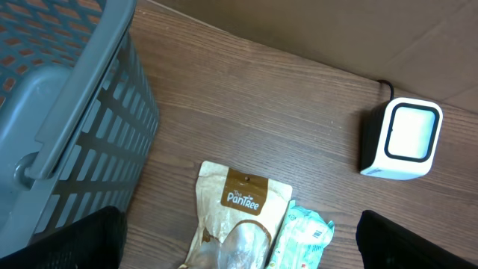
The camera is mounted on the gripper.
Is the basket near x=80, y=113 sitting left or right of the fingertips? -> From what I can see, left.
What depth does the camera see the basket near x=80, y=113 at, in centimeters? -> 13.5 centimeters.
Using the camera on the wrist, should the hand be nudged up or down to point right at the basket near x=80, y=113? -> Go up.
